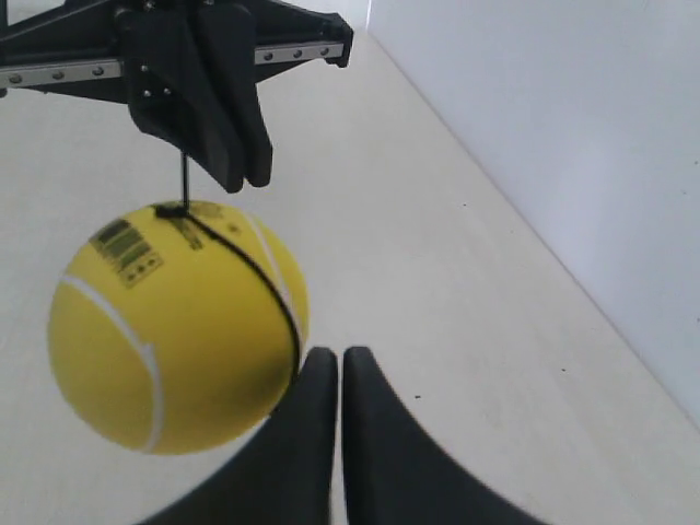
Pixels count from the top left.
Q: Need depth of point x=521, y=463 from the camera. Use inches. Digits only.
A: 9.9
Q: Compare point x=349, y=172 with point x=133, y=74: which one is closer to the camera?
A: point x=133, y=74
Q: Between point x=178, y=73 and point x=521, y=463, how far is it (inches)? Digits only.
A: 8.7
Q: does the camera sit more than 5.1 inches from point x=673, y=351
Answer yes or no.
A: yes
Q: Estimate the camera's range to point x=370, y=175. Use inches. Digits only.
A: 18.2
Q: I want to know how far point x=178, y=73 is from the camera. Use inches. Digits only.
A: 6.6
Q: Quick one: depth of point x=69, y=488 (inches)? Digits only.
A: 8.6
